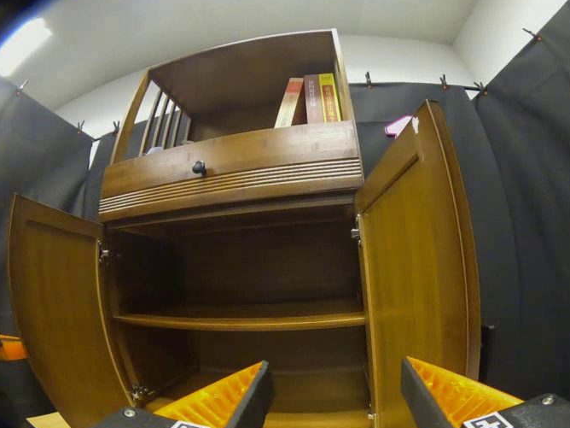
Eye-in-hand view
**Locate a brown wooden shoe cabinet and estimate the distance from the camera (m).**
(234, 169), 0.50 m

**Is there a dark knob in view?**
Yes

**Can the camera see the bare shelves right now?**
Yes

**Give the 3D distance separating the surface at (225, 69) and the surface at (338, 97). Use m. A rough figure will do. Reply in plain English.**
About 0.41 m.

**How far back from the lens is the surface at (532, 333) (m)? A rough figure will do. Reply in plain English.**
Close to 0.62 m.

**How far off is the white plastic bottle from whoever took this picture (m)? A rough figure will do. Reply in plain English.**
There isn't a white plastic bottle in this view.

